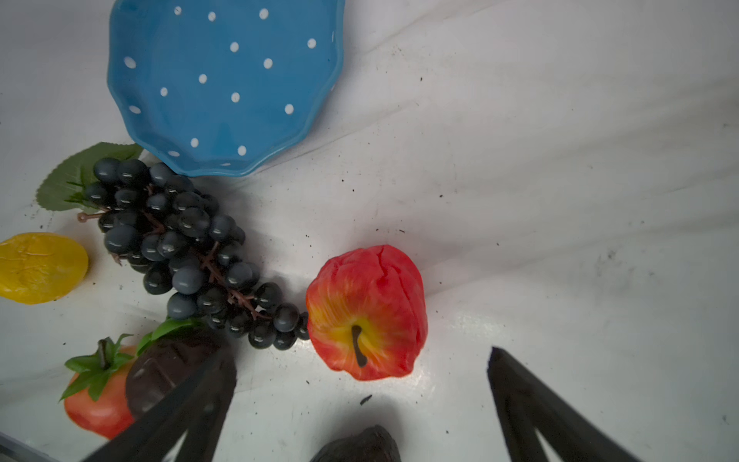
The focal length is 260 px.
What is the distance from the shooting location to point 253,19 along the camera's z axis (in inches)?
7.94

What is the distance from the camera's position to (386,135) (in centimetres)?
19.4

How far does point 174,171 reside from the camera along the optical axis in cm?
19.5

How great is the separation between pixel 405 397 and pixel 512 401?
0.127m

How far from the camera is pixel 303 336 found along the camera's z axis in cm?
18.8

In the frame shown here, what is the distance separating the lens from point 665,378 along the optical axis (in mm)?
164

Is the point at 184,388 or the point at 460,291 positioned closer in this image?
the point at 184,388

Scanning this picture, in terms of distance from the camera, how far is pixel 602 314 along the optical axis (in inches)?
6.71

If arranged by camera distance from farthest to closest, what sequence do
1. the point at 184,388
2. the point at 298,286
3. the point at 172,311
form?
the point at 298,286 → the point at 172,311 → the point at 184,388

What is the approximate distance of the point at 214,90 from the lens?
20.8 cm

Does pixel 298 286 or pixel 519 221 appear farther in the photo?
pixel 298 286

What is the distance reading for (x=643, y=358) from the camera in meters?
0.166

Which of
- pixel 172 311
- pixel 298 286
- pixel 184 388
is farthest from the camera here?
pixel 298 286

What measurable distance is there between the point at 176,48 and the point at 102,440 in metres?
0.329

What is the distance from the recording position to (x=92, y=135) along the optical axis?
24.0 centimetres

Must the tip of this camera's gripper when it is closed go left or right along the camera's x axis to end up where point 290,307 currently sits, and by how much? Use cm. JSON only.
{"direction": "left", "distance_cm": 5.0}

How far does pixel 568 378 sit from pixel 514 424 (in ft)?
0.437

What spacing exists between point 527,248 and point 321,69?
0.621 feet

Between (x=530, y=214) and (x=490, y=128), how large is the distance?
0.063 m

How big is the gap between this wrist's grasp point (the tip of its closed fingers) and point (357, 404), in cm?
12.8

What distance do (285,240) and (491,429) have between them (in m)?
0.196

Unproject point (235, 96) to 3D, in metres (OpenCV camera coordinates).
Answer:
(-0.099, -0.092, 0.205)

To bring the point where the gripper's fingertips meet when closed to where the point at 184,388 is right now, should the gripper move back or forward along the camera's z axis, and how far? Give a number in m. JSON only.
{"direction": "back", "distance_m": 0.021}

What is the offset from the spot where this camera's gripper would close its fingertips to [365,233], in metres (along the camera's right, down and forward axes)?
(0.002, -0.042, 0.101)

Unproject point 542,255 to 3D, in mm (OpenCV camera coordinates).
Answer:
(124, 21, 177)

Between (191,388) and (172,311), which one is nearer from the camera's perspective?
(191,388)

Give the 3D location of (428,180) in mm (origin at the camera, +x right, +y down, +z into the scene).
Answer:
(49, -28, 189)
